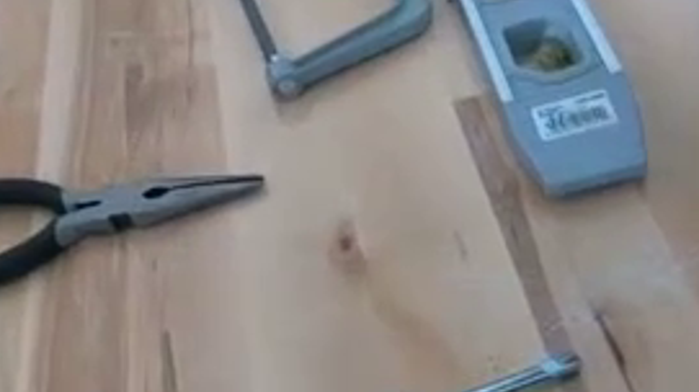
Compute the depth of the spot at (x=599, y=385) in camera coordinates.
A: 529 mm B: 54 mm C: 248 mm D: 116 mm
C
Estimate the distance from the camera to the spot at (x=295, y=256).
A: 193 mm B: 301 mm
B
Tell me the distance from the camera to the spot at (x=326, y=344).
A: 845 mm B: 273 mm C: 480 mm
B
Estimate the true distance between the spot at (x=112, y=27) and the spot at (x=83, y=9).
A: 4 mm B: 7 mm C: 32 mm D: 15 mm
C
In this picture, how far from the camera is the spot at (x=83, y=9)?
A: 443 mm B: 873 mm C: 622 mm D: 315 mm
A
